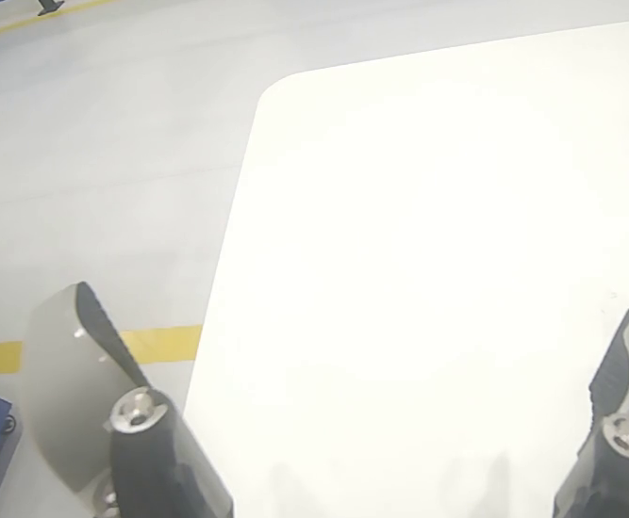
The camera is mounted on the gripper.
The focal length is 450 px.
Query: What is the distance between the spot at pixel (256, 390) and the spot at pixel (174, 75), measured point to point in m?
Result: Approx. 2.19 meters
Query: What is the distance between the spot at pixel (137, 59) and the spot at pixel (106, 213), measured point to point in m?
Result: Approx. 1.08 meters
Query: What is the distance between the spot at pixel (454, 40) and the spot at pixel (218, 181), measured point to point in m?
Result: Approx. 1.09 meters
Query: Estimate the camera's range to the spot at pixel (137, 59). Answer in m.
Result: Approx. 2.42 meters
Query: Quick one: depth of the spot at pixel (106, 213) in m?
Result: Approx. 1.72 meters
